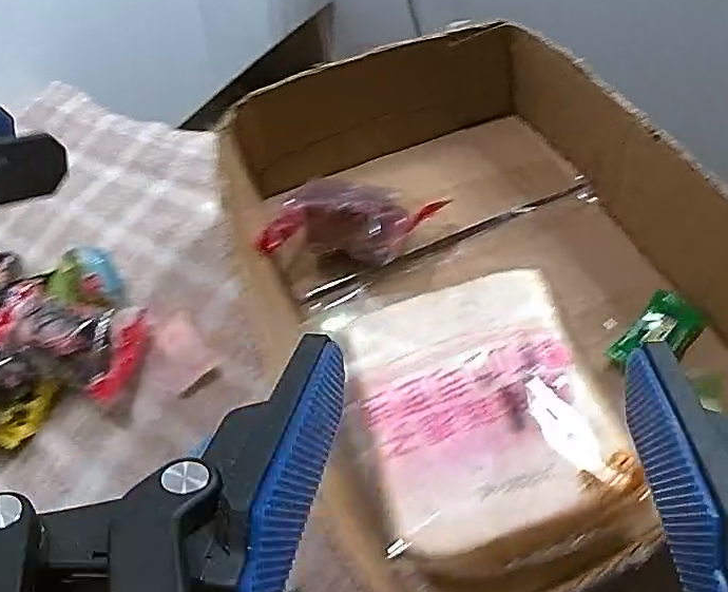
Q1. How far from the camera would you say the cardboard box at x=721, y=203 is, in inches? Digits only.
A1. 8.5

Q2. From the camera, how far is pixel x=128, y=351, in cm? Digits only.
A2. 28.9

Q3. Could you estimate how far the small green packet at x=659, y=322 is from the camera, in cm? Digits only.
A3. 24.4

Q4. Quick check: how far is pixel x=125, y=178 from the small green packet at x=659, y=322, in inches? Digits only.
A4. 12.6

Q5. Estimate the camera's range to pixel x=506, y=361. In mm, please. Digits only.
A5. 216

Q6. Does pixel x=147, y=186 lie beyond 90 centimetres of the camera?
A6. nope

